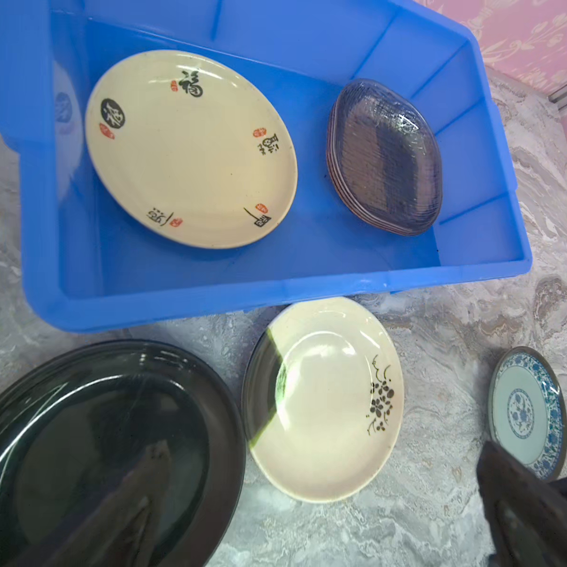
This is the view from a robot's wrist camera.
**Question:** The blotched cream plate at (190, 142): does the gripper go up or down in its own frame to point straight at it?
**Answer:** Up.

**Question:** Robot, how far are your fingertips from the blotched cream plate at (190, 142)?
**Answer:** 9.6 inches.

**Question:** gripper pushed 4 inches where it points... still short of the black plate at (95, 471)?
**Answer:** Nope.

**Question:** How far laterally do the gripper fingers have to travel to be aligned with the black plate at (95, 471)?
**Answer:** Left by 5.4 inches.

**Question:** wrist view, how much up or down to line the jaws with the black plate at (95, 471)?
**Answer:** Down by 3.7 inches.

